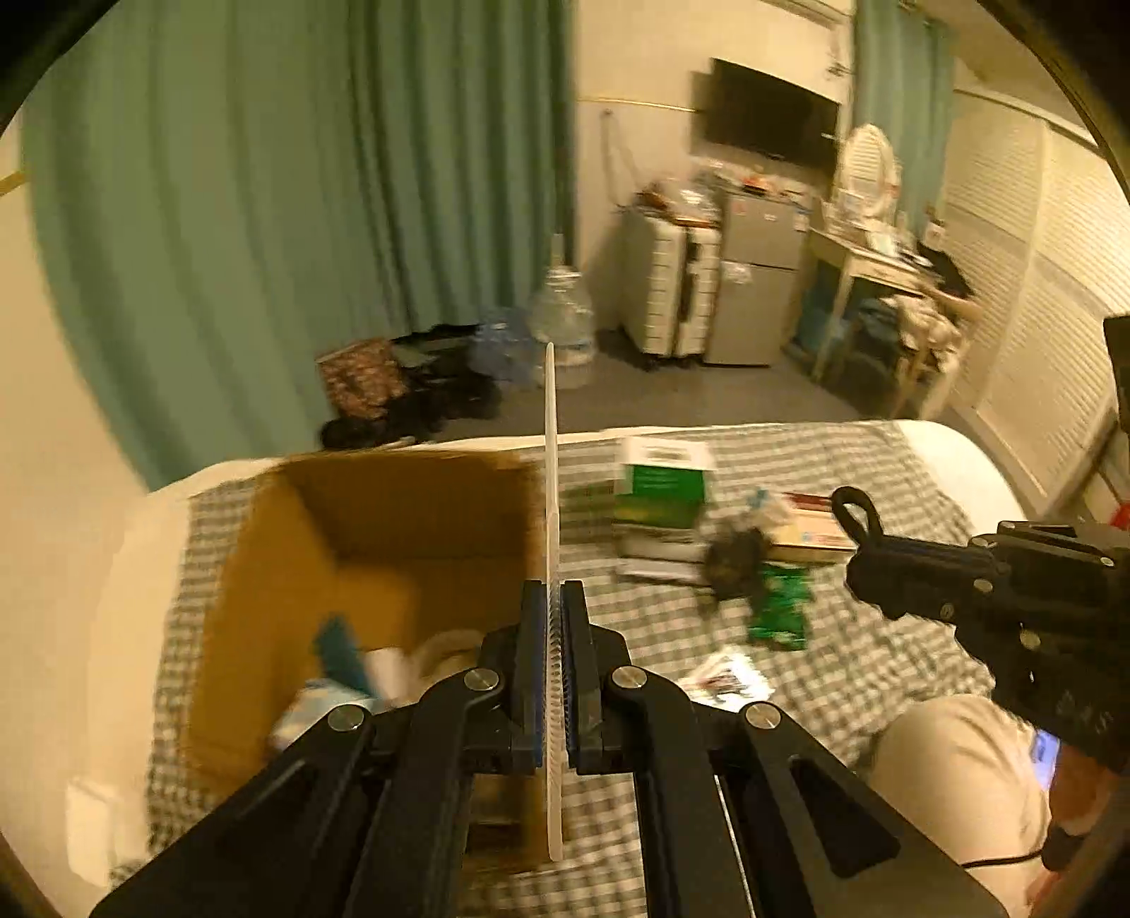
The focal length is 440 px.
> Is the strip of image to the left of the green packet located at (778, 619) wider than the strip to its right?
yes
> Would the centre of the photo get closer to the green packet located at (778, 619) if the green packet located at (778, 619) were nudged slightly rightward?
no
